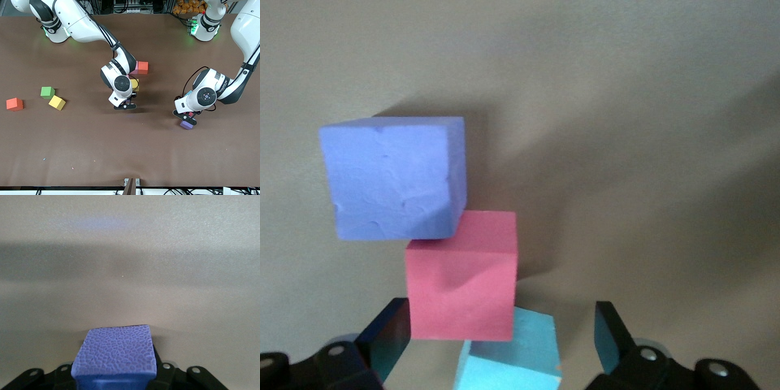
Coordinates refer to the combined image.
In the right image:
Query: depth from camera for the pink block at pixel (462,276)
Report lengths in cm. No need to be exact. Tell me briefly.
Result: Around 17 cm.
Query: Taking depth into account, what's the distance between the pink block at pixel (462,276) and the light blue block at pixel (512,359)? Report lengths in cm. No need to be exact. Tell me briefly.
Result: 7 cm
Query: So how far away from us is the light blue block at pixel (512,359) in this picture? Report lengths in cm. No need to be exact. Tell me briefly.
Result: Roughly 20 cm from the viewpoint.
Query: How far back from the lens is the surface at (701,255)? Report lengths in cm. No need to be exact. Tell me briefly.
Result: 24 cm, roughly.
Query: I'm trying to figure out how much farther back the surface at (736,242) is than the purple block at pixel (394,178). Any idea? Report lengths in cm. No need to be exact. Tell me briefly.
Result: Looks like 8 cm.
